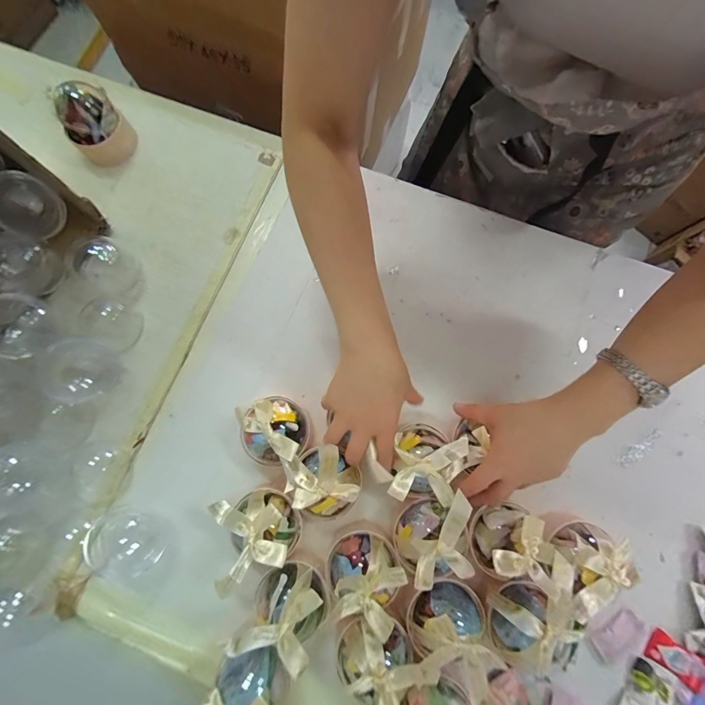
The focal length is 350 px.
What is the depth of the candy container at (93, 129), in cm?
51.1
